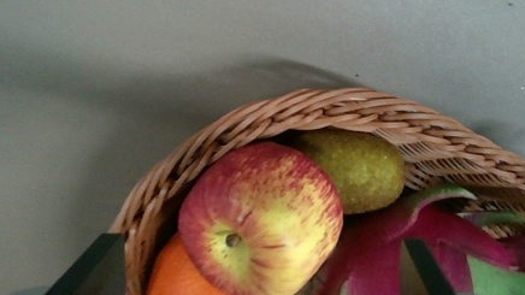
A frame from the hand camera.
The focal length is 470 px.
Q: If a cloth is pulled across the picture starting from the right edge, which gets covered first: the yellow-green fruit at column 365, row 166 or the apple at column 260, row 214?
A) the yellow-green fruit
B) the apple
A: A
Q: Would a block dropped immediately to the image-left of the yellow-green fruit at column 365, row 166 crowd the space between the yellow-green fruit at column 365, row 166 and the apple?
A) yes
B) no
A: A
